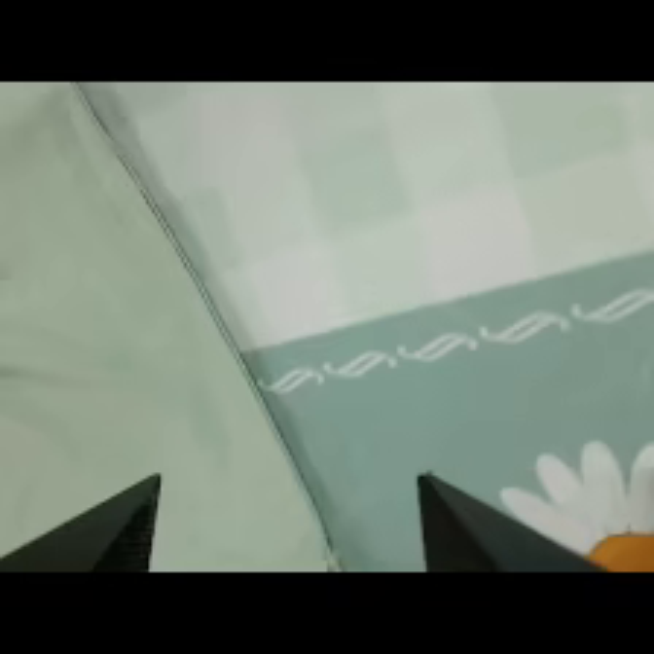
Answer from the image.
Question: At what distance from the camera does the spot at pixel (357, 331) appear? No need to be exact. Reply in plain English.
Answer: Roughly 31 centimetres.

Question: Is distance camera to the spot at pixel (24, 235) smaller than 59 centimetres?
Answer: Yes

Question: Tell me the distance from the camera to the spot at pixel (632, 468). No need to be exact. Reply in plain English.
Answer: I'd estimate 28 centimetres.

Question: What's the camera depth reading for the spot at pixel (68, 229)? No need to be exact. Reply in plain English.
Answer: Around 36 centimetres.

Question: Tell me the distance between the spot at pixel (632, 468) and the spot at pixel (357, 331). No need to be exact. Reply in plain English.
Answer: My estimate is 13 centimetres.

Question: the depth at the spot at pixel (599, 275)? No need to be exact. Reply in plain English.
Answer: Close to 27 centimetres.

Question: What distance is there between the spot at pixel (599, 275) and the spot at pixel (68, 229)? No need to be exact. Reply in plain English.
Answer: I'd say 26 centimetres.

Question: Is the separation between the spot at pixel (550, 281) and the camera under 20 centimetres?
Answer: No

